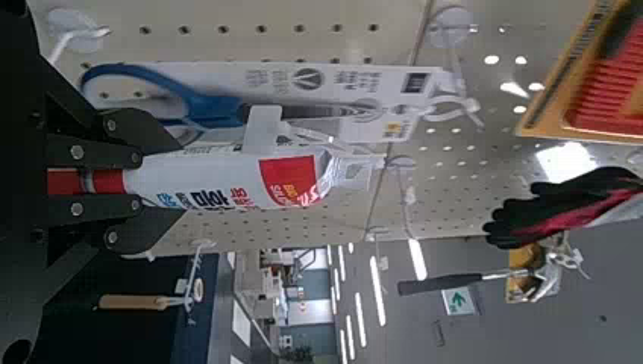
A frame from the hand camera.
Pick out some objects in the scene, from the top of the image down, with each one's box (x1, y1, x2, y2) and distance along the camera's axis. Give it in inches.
1. white plastic hook: [47, 8, 111, 65], 9.4 in
2. blue-handled scissors: [80, 64, 373, 144], 7.7 in
3. white plastic hook: [422, 96, 481, 123], 8.4 in
4. black red glove: [482, 167, 643, 249], 13.0 in
5. wooden-handled tool: [99, 294, 168, 311], 18.4 in

